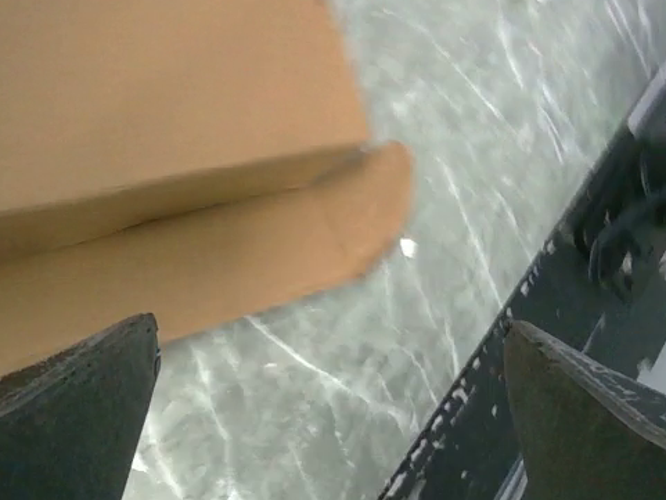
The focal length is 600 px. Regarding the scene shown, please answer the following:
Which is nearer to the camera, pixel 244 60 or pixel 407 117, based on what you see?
pixel 244 60

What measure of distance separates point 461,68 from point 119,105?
0.771 feet

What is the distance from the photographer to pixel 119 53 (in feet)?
0.708

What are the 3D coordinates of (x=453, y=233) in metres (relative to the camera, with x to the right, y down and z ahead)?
(0.071, -0.010, 0.351)

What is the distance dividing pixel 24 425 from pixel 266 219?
20.8 cm

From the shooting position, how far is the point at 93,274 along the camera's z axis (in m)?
0.256

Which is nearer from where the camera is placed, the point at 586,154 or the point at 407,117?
the point at 407,117

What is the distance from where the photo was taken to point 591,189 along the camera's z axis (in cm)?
41.2

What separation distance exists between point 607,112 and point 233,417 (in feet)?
1.138

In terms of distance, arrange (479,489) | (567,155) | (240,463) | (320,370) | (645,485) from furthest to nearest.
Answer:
(567,155) > (479,489) > (320,370) > (240,463) > (645,485)

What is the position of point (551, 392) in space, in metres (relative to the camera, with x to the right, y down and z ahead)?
(0.042, 0.027, 0.111)

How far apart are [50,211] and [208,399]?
11.3cm

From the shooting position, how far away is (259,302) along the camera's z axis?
27.9cm

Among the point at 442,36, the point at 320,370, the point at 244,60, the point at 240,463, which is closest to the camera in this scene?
the point at 244,60

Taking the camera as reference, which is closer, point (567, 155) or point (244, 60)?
point (244, 60)

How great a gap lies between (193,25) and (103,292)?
11.6 cm

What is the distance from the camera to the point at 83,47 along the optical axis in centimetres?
21.1

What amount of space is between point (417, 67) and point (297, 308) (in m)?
0.166

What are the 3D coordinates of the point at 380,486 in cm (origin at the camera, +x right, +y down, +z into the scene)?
(2.4, 12.1, 30.2)

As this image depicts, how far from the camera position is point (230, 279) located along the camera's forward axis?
28.1cm

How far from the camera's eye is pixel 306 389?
0.293 meters

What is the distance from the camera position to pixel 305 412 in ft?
0.955

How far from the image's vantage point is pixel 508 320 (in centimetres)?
35.9
